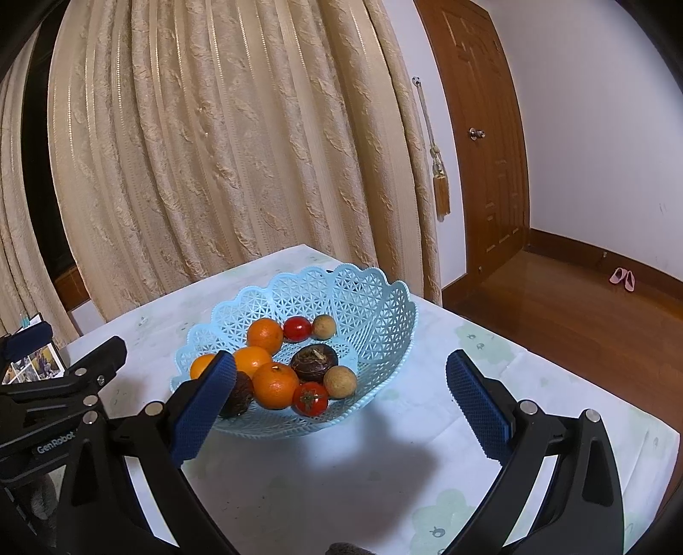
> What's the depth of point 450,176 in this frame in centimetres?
Around 116.7 cm
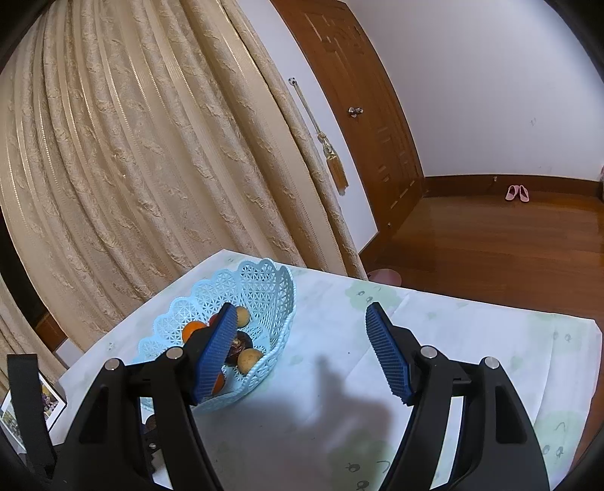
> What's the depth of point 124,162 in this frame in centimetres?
Around 50.4 cm
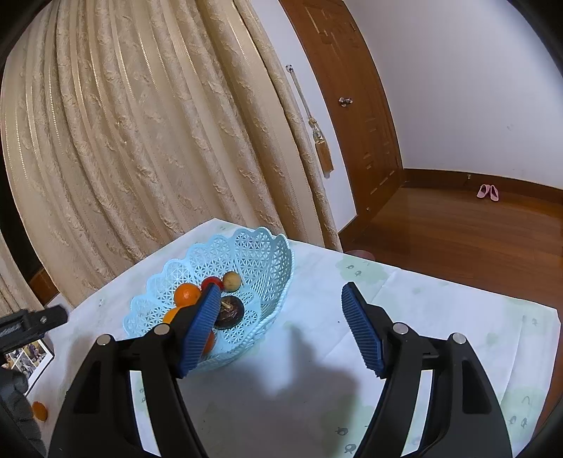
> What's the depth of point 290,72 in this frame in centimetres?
Around 97.0 cm
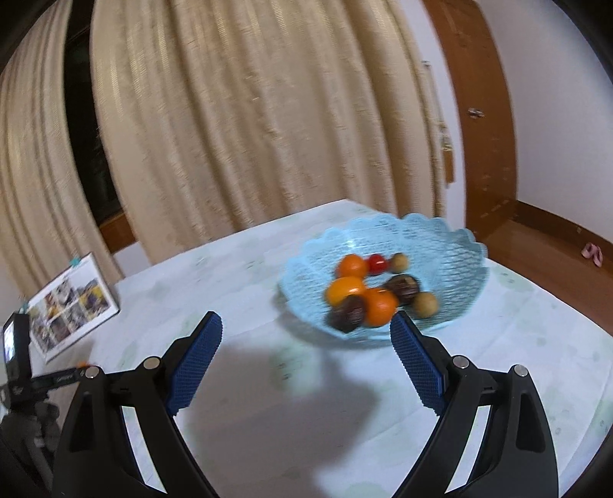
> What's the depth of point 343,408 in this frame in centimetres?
Around 15.5 cm
